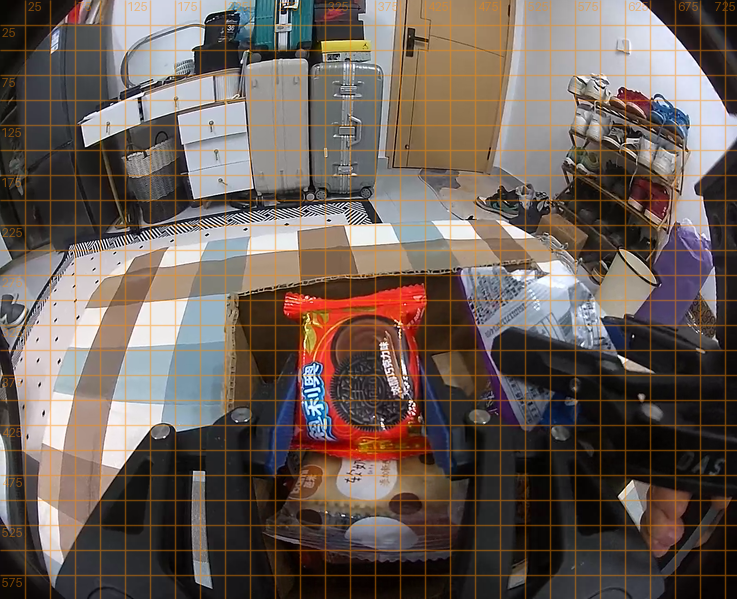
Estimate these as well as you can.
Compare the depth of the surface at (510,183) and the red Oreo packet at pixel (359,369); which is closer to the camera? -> The red Oreo packet at pixel (359,369).
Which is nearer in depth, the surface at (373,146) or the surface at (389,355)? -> The surface at (389,355).
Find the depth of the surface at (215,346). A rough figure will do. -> 28 cm.
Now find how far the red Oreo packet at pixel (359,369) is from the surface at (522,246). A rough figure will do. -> 50 cm.
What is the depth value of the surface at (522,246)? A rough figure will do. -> 48 cm.
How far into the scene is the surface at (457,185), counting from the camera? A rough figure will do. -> 220 cm.
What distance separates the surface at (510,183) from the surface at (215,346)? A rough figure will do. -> 305 cm.
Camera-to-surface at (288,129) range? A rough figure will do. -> 132 cm.
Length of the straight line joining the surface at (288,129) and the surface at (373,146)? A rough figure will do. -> 51 cm.
